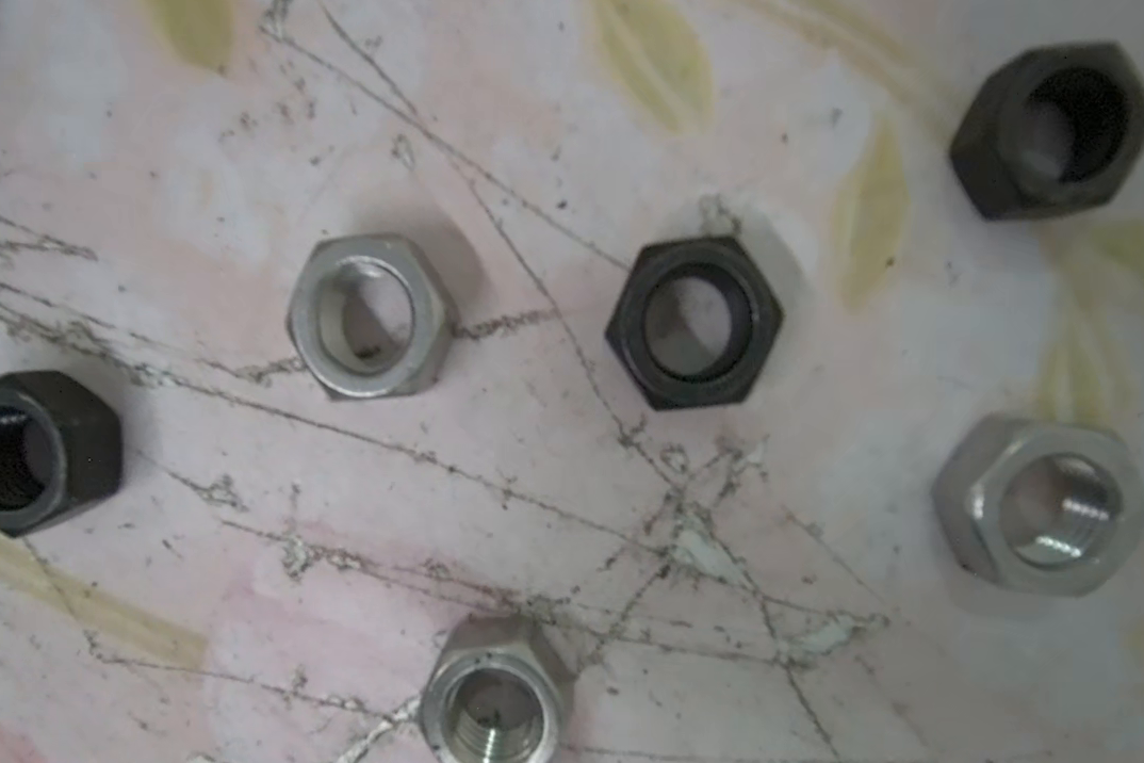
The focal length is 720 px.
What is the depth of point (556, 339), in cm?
12.1
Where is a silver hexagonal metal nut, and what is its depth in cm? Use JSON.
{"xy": [495, 701], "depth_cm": 12.5}
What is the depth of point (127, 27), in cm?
12.2
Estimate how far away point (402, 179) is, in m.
0.12
